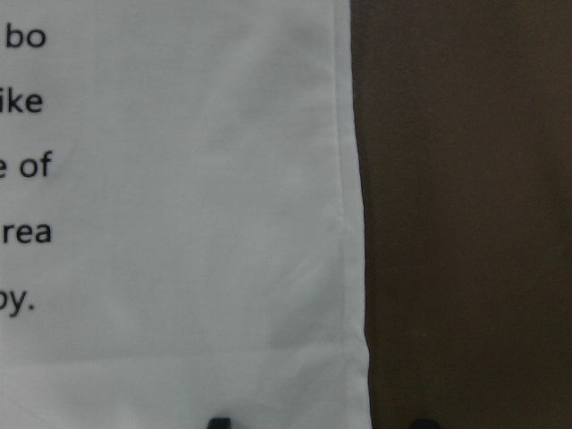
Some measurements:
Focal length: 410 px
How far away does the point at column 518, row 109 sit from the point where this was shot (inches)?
5.8 inches
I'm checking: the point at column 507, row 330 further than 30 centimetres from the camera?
No
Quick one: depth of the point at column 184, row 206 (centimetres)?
14.0 centimetres
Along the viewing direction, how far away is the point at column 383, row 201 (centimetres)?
14.4 centimetres
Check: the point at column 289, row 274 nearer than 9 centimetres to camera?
No
